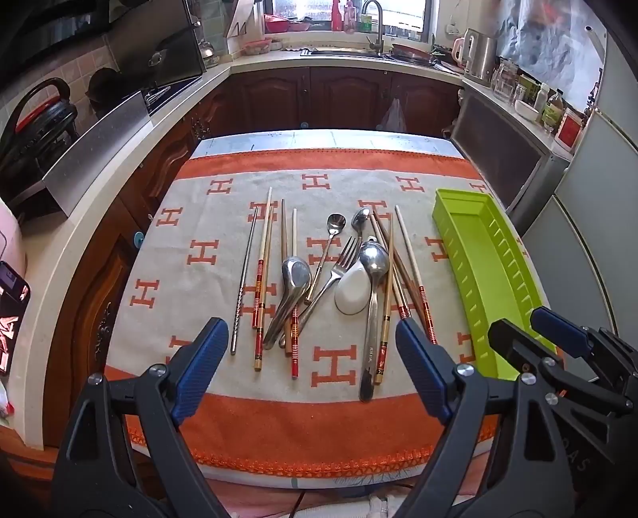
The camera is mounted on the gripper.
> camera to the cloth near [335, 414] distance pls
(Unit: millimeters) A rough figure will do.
205
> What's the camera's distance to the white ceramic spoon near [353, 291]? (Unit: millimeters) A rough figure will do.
275
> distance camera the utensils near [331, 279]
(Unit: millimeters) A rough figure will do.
298
